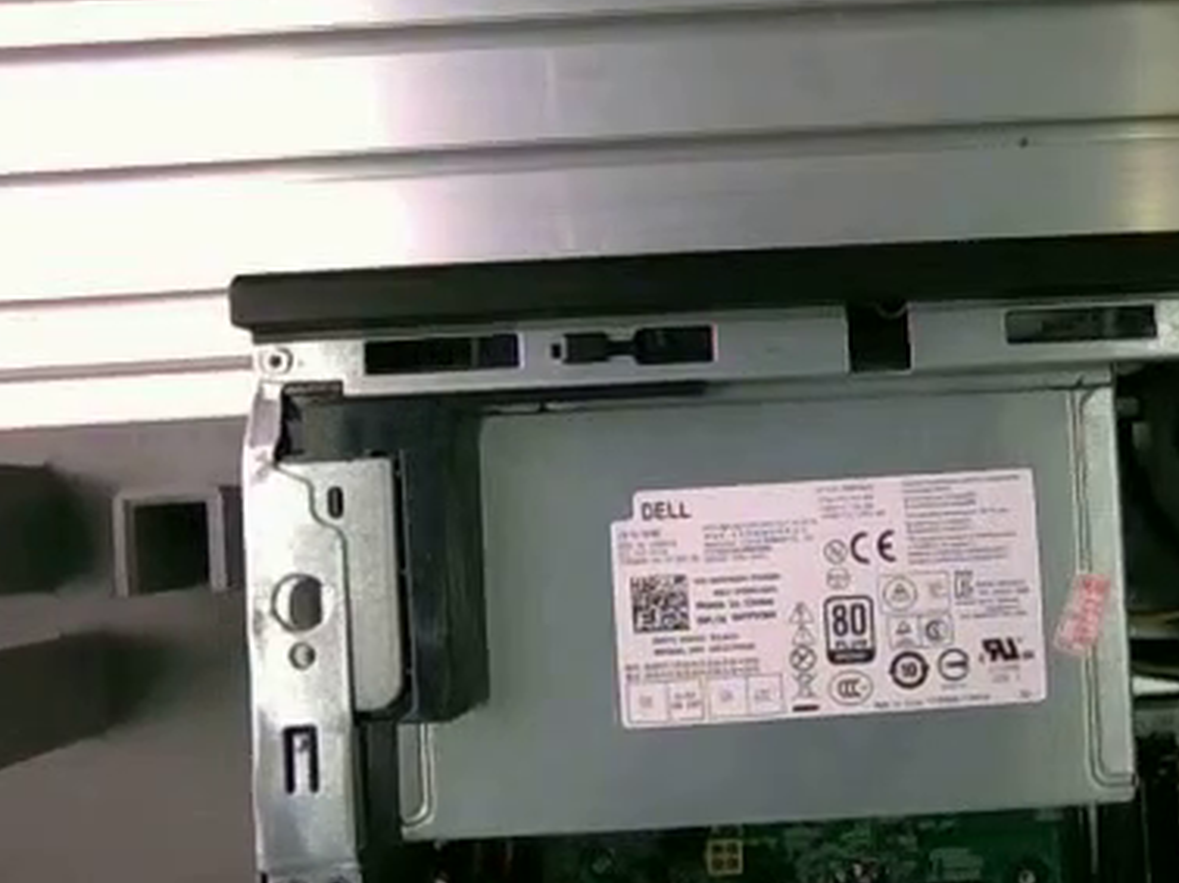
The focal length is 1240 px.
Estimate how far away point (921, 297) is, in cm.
21.3
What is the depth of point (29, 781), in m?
0.37
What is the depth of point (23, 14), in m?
0.38
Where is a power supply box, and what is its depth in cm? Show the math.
Pixel: (775, 603)
Edges: (486, 624), (1115, 589)
Size in pixels = √((1115 - 486)² + (624 - 589)²) = 630 px
Actual size ≈ 11.4 cm
Distance = focal length × actual size / size in pixels = 1240 × 11.4 / 630 = 22.4 cm
